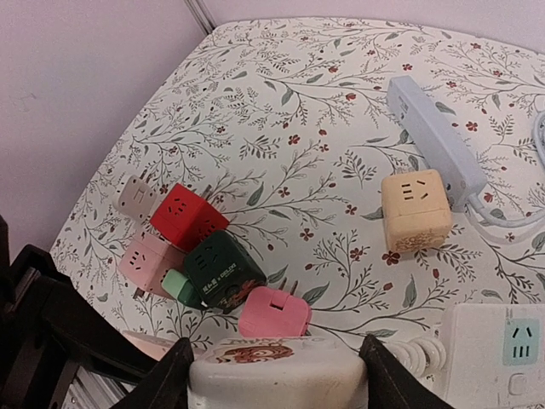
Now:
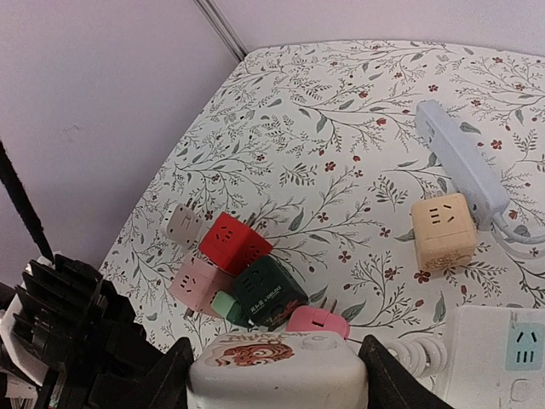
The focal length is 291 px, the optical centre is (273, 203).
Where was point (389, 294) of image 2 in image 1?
[355, 276]
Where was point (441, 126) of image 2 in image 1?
[415, 102]
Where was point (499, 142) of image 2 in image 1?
[474, 124]
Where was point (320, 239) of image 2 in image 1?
[280, 214]
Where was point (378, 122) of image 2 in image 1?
[347, 97]
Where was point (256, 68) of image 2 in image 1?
[224, 41]
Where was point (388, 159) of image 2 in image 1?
[357, 134]
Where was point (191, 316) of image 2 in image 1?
[141, 297]
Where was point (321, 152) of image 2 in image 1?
[285, 125]
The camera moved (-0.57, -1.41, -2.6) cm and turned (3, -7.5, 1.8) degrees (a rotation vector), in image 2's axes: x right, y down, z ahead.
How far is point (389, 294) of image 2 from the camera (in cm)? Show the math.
Match in image 1: (355, 276)
Lens distortion: too large to triangulate
Depth ≈ 28.1 cm
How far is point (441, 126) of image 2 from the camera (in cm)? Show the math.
Match in image 1: (415, 102)
Lens distortion: too large to triangulate
Depth ≈ 29.3 cm
